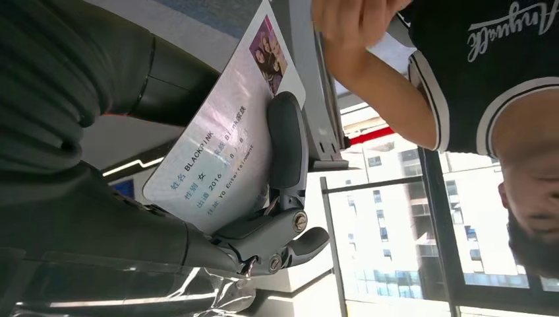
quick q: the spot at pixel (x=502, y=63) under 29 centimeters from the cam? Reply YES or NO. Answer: NO
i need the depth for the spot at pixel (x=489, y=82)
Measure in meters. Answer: 0.579
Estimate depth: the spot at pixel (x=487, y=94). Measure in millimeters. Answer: 584
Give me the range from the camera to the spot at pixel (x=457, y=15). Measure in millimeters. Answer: 608
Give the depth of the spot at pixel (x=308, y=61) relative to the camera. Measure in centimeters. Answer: 108.2
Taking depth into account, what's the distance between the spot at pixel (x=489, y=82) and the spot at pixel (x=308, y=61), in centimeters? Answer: 63.5
